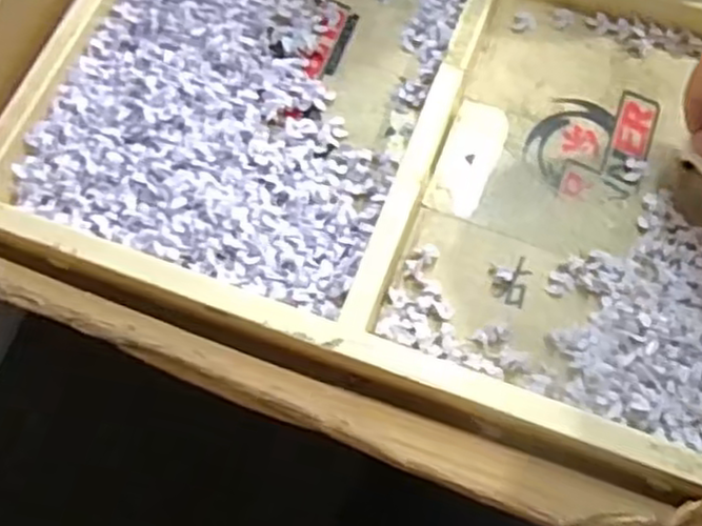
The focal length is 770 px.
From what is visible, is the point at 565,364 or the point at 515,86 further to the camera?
the point at 515,86

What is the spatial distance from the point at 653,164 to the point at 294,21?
0.543 ft

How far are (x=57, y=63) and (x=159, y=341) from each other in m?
0.129

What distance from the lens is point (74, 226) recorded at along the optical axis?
30.0 cm

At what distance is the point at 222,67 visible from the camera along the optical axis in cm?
32.0

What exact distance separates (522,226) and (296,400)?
0.364ft

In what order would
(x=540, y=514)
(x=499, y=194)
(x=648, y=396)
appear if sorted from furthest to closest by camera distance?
(x=499, y=194), (x=648, y=396), (x=540, y=514)

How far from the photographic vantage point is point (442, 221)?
30.3 cm

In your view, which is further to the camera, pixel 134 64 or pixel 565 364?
pixel 134 64

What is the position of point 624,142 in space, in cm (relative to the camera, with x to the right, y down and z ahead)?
(11.3, -5.0, 31.0)

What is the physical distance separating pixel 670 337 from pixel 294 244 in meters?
0.143

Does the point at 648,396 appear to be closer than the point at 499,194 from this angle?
Yes

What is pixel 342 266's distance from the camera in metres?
0.294

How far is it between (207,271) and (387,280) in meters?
0.069

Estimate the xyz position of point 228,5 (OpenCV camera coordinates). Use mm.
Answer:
(-53, -112, 330)

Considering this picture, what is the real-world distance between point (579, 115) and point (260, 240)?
0.468 ft

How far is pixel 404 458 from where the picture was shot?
25.5 centimetres

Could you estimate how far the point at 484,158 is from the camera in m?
0.311

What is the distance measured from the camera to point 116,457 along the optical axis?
2.909 ft

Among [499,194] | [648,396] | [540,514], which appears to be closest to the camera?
[540,514]

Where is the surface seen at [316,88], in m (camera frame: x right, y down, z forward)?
(-0.014, -0.075, 0.325)

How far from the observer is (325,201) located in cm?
30.4

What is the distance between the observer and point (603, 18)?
32.6 cm
